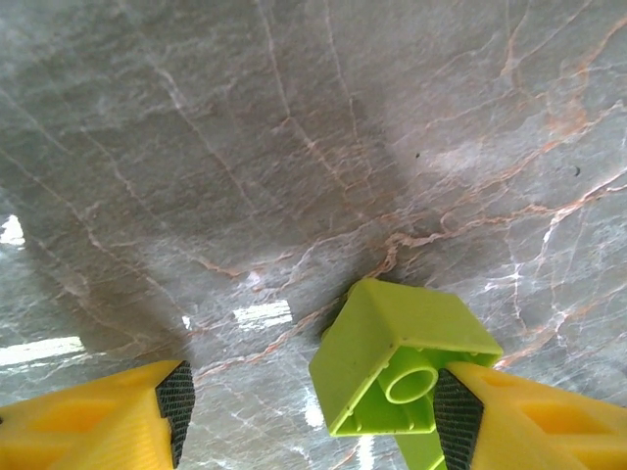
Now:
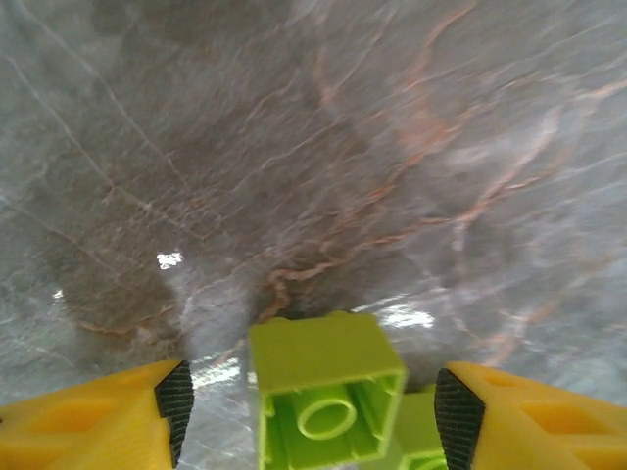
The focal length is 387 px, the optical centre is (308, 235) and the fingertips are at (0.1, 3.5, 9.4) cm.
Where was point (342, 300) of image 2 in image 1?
[436, 272]
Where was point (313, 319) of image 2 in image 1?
[412, 287]
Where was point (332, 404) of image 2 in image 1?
[422, 372]
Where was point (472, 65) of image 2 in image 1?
out of view
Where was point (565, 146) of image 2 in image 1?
out of view
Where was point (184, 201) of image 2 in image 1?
[346, 146]
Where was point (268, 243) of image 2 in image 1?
[400, 204]
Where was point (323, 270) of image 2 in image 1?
[433, 240]
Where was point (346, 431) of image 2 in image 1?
[416, 399]
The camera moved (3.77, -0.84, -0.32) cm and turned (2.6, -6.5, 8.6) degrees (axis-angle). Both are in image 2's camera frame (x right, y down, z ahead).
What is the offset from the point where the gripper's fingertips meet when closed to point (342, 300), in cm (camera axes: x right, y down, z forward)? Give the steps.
Same point in image 1: (436, 272)
Lens distortion: small
Without the rotation = (436, 272) rotated by (-2.6, 6.5, -8.6) degrees = (493, 268)
Shift in x = 493 − 342 = 151 px
Pixels from centre = 493 − 308 = 185 px
Depth = (focal length × move right − pixels from centre × move ahead) ÷ shift = (387 × 3.77 − 185 × (-0.32)) ÷ 151 = (1458.99 − (-59.2)) ÷ 151 = 1518.19 ÷ 151 = 10.1 cm
Right of the camera = (x − centre x) × depth ÷ focal length = (342 − 308) × 10.1 ÷ 387 = 0.9 cm
Down from the camera = (y − centre y) × depth ÷ focal length = (300 − 235) × 10.1 ÷ 387 = 1.7 cm
Offset = (right, down, depth) − fingertips = (0.9, 1.7, 10.1) − (0.1, 3.5, 9.4) = (0.8, -1.8, 0.7) cm
Would the fingertips close on that exact spot? maybe
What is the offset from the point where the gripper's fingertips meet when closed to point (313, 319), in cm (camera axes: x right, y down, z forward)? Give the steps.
Same point in image 1: (412, 287)
Lens distortion: small
Without the rotation = (412, 287) rotated by (-2.6, 6.5, -8.6) degrees = (470, 287)
Shift in x = 470 − 313 = 157 px
Pixels from centre = 470 − 308 = 162 px
Depth = (focal length × move right − pixels from centre × move ahead) ÷ shift = (387 × 3.77 − 162 × (-0.32)) ÷ 157 = (1458.99 − (-51.84)) ÷ 157 = 1510.83 ÷ 157 = 9.6 cm
Right of the camera = (x − centre x) × depth ÷ focal length = (313 − 308) × 9.6 ÷ 387 = 0.1 cm
Down from the camera = (y − centre y) × depth ÷ focal length = (319 − 235) × 9.6 ÷ 387 = 2.1 cm
Offset = (right, down, depth) − fingertips = (0.1, 2.1, 9.6) − (0.1, 3.5, 9.4) = (0.0, -1.4, 0.2) cm
Would the fingertips close on that exact spot? maybe
